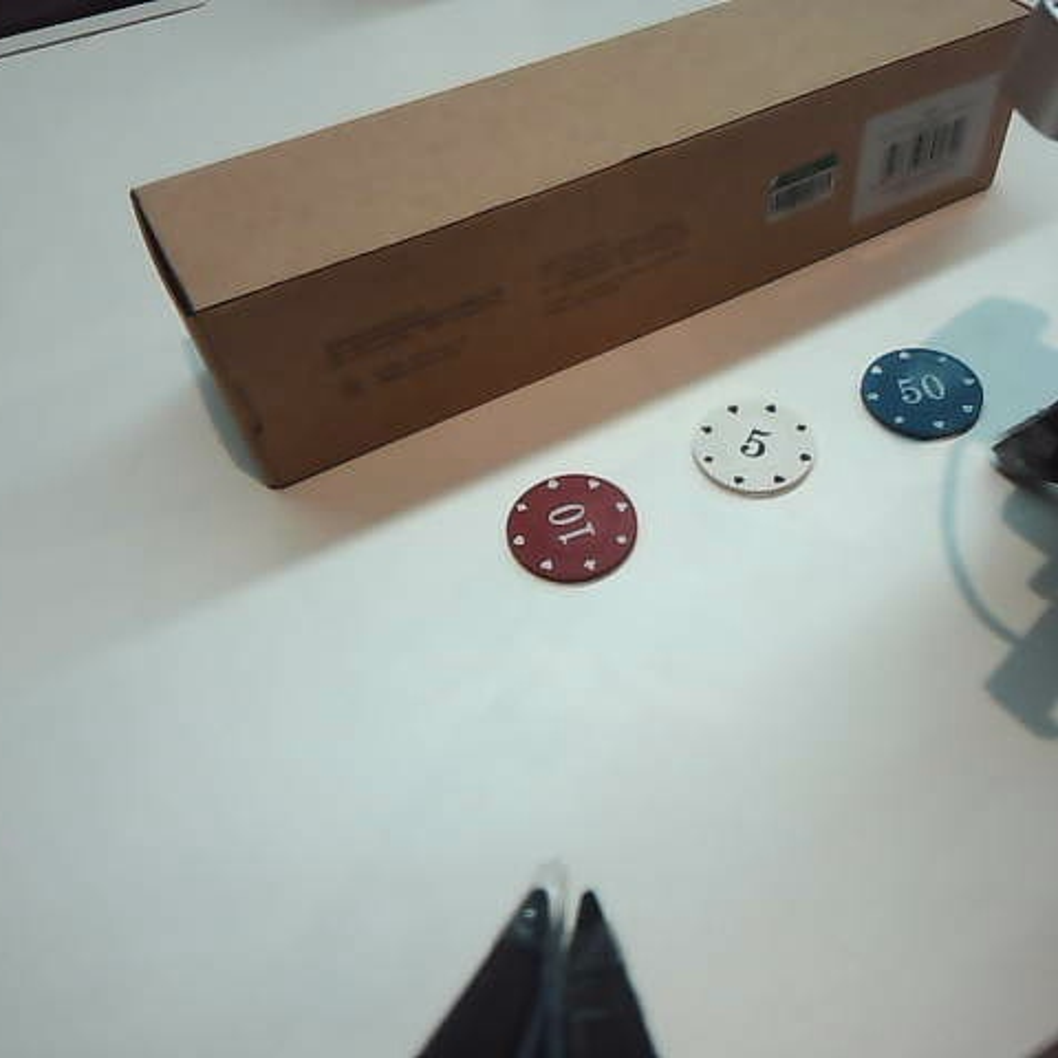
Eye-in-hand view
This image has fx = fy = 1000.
1. A person stands across from the camera looking straight at it. To that person, is the white chip at (x=752, y=446) on the right or left side of the blue chip at (x=924, y=395)?
right
2. Facing the camera, which way do I nudge the red chip at (x=571, y=527) so it gets nearer the blue chip at (x=924, y=395), my right or left?
left
3. A point one quarter of the way from the red chip at (x=571, y=527) toward the white chip at (x=752, y=446) lies on which side of the red chip at (x=571, y=527), right or left?
right
